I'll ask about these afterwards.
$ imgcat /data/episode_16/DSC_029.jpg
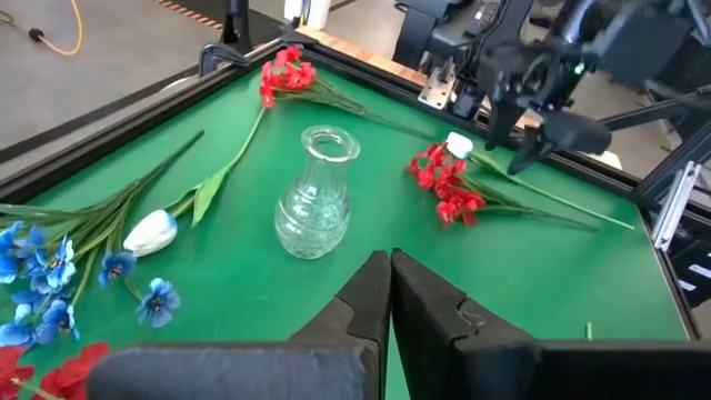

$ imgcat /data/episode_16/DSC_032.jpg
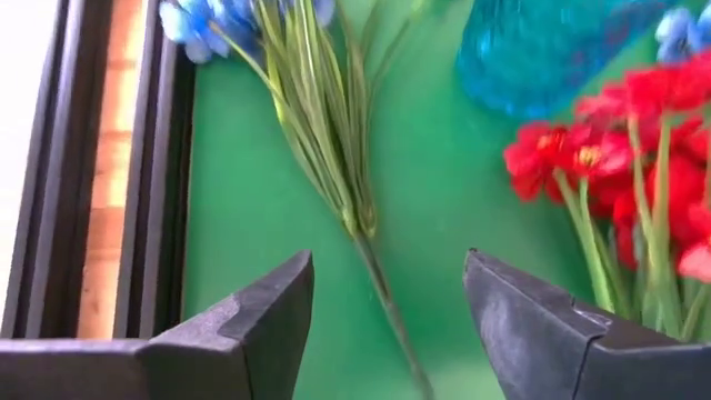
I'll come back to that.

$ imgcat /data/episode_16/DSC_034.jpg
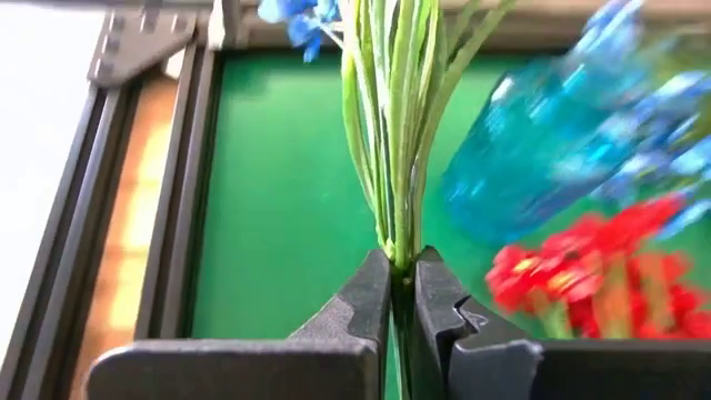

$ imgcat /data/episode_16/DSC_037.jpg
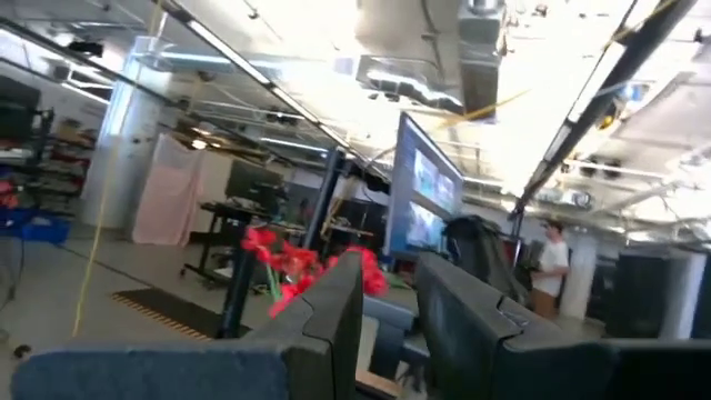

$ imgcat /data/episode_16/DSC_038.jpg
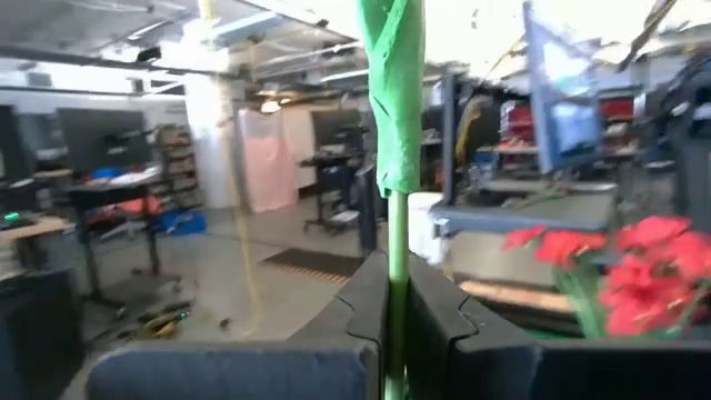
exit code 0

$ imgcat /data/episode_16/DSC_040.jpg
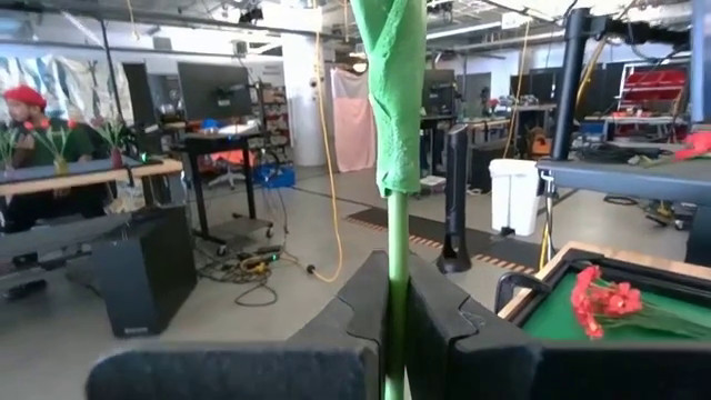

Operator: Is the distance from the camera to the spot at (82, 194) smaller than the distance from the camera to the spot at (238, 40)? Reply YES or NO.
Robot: YES
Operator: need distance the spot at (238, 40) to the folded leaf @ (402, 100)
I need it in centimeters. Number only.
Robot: 633.3
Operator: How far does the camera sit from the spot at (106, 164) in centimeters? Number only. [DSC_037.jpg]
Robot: 524.5
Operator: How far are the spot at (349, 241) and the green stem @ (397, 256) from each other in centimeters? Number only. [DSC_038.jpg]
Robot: 412.8
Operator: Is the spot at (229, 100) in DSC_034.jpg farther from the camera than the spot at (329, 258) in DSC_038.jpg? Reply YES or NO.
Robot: NO
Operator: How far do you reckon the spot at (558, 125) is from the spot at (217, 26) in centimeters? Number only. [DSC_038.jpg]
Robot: 474.2
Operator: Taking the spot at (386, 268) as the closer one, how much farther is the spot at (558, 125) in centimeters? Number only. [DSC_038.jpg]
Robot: 86.7
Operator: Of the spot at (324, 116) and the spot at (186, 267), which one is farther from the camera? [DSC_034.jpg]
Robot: spot at (324, 116)
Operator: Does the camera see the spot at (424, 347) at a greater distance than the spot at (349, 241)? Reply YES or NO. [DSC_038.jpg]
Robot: NO
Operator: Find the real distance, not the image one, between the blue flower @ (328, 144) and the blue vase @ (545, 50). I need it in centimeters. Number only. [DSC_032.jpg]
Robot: 9.6
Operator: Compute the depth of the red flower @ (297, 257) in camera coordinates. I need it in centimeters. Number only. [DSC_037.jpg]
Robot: 32.7
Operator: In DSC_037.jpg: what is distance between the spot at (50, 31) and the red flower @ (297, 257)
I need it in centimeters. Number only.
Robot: 662.9
